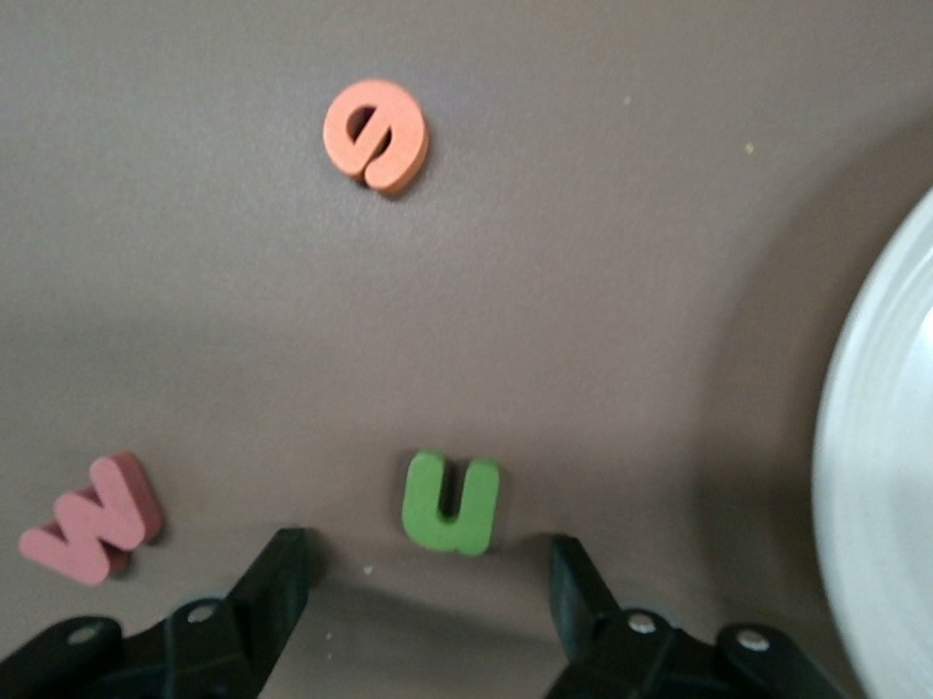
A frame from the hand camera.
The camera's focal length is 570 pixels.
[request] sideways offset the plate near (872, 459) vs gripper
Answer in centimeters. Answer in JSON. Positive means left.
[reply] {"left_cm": -10.2}
